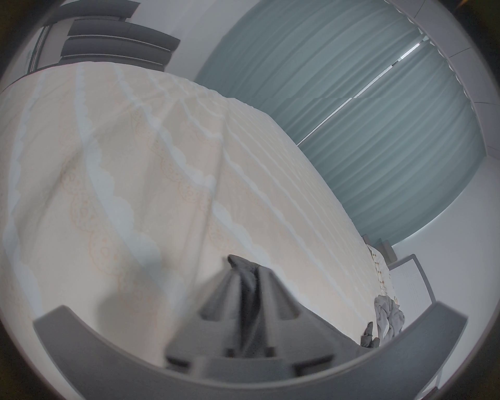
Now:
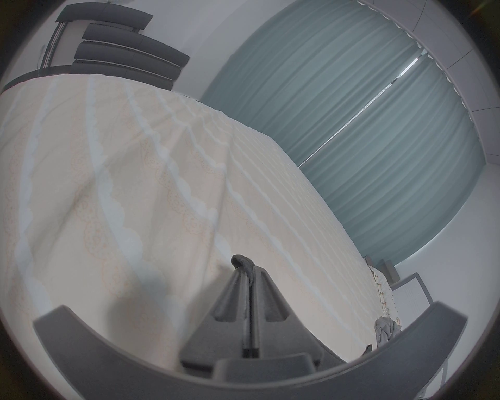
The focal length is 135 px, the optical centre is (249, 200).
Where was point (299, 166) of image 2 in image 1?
[298, 144]
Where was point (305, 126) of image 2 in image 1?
[303, 103]
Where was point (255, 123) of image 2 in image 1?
[250, 101]
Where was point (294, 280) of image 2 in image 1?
[297, 253]
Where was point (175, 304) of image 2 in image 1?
[172, 278]
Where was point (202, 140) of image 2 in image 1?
[197, 112]
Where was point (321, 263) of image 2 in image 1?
[323, 237]
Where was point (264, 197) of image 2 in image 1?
[263, 169]
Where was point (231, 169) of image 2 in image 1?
[228, 140]
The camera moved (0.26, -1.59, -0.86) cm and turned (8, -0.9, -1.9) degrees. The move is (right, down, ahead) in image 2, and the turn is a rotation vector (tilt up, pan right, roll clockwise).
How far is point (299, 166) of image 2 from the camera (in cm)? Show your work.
In image 1: (298, 144)
Lens distortion: small
Without the rotation = (298, 144) rotated by (-8, 0.9, 1.9) degrees = (300, 166)
Disparity in x = 300 - 299 = 1 px, too small to triangulate
Estimated depth ~ 127.0 cm
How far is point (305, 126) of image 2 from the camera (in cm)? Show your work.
In image 1: (303, 103)
Lens distortion: too large to triangulate
Estimated depth ~ 113.5 cm
